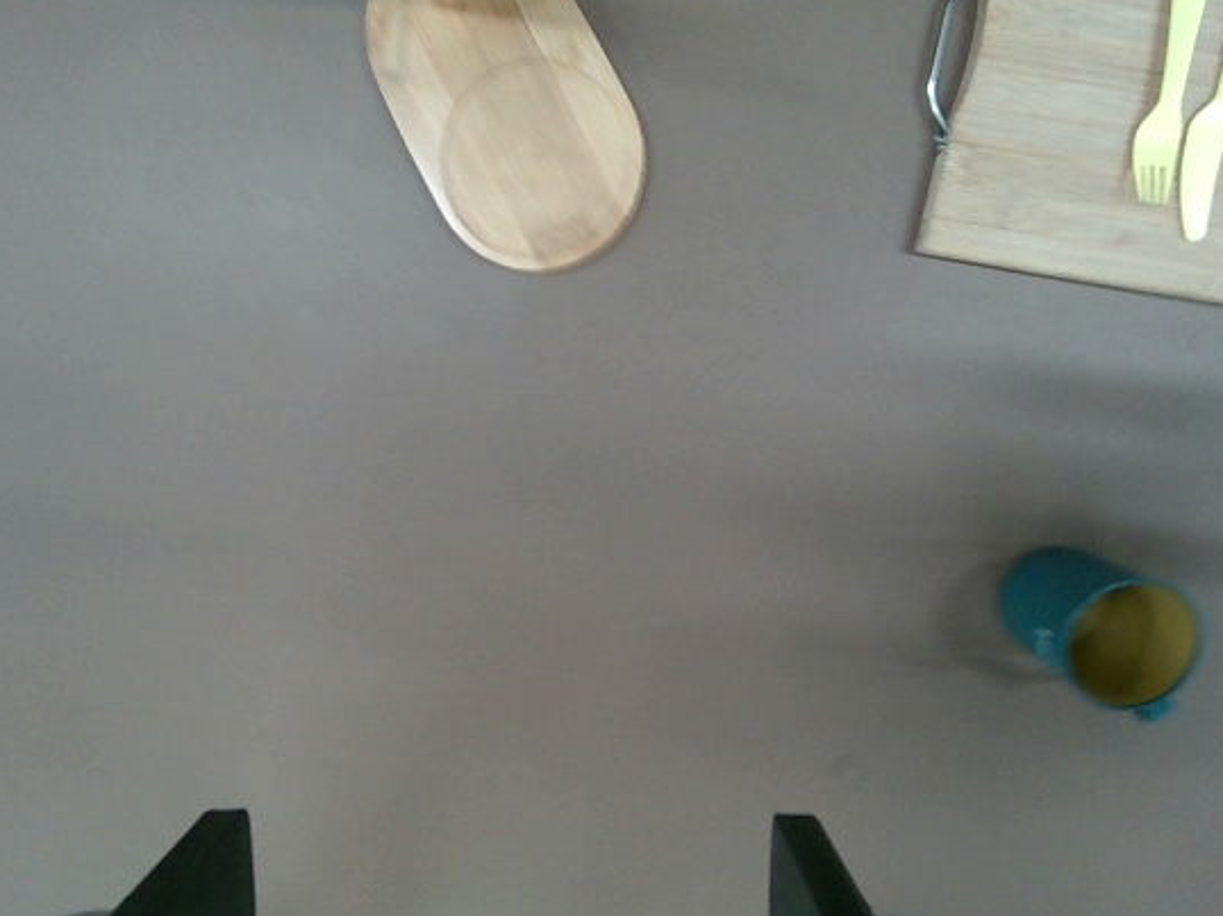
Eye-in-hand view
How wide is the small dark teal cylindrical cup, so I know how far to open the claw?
Side to side, the width of the small dark teal cylindrical cup is about 8.2 cm.
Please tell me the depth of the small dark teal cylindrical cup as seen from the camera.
The small dark teal cylindrical cup sits 57.3 cm from the camera.
